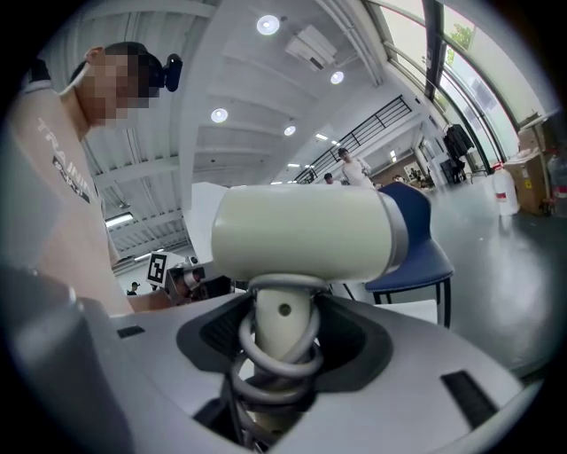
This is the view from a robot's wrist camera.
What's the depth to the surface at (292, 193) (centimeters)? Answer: Roughly 8 cm
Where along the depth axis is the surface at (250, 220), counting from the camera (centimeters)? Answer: Roughly 7 cm
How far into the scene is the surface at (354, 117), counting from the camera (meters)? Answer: Roughly 3.96 m
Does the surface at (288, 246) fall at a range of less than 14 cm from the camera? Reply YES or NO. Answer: YES
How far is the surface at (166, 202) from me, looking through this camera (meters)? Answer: Roughly 2.47 m
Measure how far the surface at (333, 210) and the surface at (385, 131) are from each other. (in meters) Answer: Roughly 5.98 m
